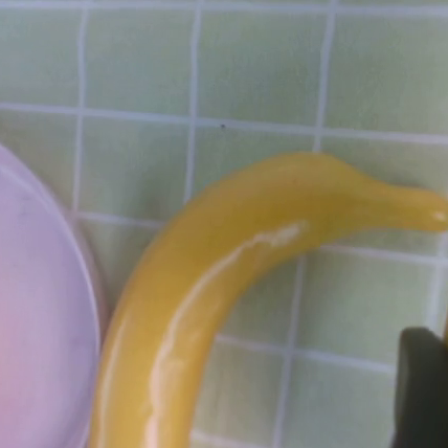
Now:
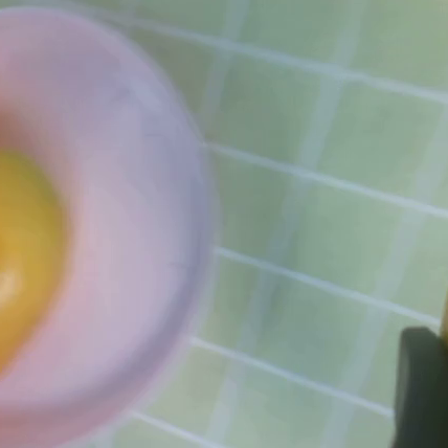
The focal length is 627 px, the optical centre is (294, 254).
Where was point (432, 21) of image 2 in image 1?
[344, 51]
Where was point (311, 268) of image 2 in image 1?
[258, 331]
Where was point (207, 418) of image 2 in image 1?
out of view
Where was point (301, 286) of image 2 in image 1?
[251, 351]
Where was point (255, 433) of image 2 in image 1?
out of view
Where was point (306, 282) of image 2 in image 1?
[254, 346]
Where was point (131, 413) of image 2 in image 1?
out of view
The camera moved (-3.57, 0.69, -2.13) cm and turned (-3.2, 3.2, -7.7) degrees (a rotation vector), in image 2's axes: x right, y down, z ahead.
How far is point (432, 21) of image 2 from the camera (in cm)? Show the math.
In image 1: (344, 51)
Lens distortion: small
With the camera's turn undone = (344, 51) rotated by (3.2, -3.2, 7.7) degrees = (339, 19)
Shift in x = 339 - 432 = -93 px
Pixels from centre = 339 - 294 = 45 px
Depth = (focal length * move right - pixels from centre * move ahead) / shift = (627 * (-3.57) - 45 * (-2.13)) / (-93) = (-2238.39 - (-95.85)) / (-93) = -2142.54 / (-93) = 23.0 cm
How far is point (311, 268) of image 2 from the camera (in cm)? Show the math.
In image 1: (258, 331)
Lens distortion: small
With the camera's turn undone = (258, 331) rotated by (3.2, -3.2, 7.7) degrees = (215, 288)
Shift in x = 215 - 311 = -96 px
Pixels from centre = 215 - 294 = -79 px
Depth = (focal length * move right - pixels from centre * move ahead) / shift = (627 * (-3.57) - (-79) * (-2.13)) / (-96) = (-2238.39 - 168.27) / (-96) = -2406.66 / (-96) = 25.1 cm
